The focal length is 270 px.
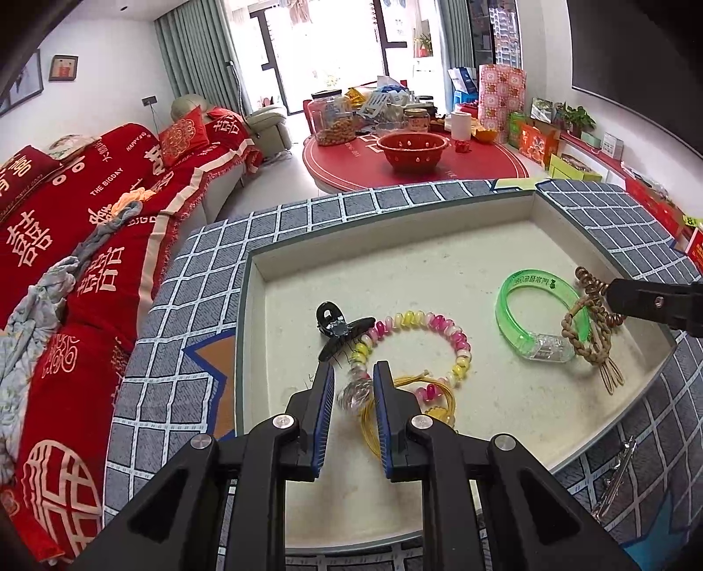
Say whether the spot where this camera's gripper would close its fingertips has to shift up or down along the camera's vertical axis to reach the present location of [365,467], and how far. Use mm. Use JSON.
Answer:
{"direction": "down", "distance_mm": 53}

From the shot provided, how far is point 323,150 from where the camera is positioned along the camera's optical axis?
845 millimetres

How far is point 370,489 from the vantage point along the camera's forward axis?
115mm

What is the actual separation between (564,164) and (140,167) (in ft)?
9.069

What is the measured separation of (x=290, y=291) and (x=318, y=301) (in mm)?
29

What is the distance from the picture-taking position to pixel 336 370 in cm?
16.4

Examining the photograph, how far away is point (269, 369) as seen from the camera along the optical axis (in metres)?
0.174

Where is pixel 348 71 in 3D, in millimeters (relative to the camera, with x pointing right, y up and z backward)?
(-101, 3555, -3087)

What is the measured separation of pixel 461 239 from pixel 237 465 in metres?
0.236

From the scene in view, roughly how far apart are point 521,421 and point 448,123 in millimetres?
1011

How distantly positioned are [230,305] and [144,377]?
0.109 metres

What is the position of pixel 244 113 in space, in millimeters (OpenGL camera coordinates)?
(-1213, 2068, -2281)

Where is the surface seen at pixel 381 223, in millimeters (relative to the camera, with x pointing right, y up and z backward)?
(22, 64, -218)

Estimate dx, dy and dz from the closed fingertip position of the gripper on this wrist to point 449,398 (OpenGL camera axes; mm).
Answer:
(51, -18, -2)

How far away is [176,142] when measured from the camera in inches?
53.07

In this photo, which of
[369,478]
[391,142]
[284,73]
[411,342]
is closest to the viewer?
[369,478]

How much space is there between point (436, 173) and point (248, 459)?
2.234 feet

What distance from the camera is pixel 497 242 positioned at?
0.727 ft

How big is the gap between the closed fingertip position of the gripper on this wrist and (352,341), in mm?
41

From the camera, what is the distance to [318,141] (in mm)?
889

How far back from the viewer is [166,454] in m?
0.137

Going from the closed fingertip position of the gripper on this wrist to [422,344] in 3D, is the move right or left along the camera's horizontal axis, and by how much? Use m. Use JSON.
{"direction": "right", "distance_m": 0.043}

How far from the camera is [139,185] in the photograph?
112.1cm

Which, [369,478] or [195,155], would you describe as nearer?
[369,478]

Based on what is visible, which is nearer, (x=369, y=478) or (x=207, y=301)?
(x=369, y=478)

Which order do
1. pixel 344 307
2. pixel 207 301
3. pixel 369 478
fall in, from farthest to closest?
pixel 207 301 > pixel 344 307 > pixel 369 478

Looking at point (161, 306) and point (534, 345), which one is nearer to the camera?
point (534, 345)
